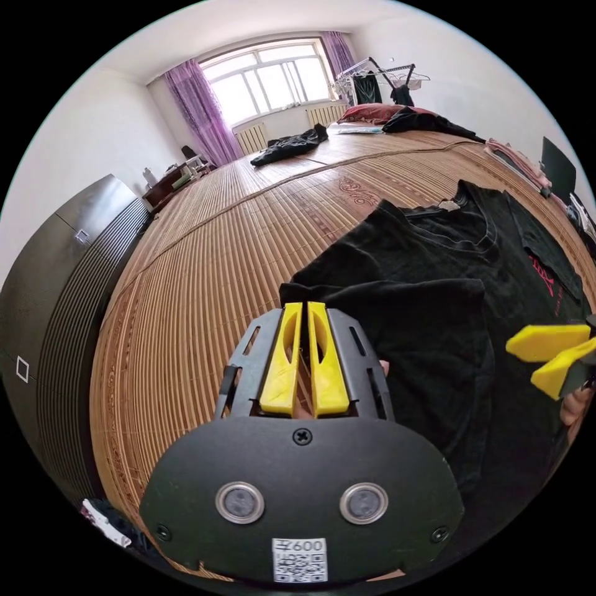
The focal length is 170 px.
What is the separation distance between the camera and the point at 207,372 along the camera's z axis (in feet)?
0.792

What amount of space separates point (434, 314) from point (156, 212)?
268.6cm

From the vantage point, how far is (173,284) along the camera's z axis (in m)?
0.384

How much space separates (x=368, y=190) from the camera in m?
0.365

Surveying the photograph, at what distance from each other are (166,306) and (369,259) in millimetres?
448

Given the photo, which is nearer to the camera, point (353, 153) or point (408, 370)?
point (408, 370)

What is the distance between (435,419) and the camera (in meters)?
0.130

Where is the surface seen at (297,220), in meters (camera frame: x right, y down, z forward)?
(-0.010, -0.187, 0.364)

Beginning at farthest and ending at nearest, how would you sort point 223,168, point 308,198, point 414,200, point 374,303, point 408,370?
point 223,168 > point 308,198 > point 414,200 > point 374,303 > point 408,370

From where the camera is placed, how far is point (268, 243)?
1.145 feet

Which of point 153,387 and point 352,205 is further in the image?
point 352,205

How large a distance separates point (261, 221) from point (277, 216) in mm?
43

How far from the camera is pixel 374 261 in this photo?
0.827ft

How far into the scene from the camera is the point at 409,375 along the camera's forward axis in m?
0.165

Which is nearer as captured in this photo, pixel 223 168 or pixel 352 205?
pixel 352 205

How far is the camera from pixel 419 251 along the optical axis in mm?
240

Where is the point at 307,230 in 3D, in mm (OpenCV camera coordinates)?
(11, -151, 338)

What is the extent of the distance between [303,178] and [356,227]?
13.35 inches

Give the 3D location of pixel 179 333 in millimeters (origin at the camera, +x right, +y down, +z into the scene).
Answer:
(-239, 57, 293)

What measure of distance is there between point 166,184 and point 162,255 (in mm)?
2108

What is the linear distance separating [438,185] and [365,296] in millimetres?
440

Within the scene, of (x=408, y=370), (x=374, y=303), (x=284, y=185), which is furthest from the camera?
(x=284, y=185)

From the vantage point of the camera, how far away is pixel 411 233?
0.257 m
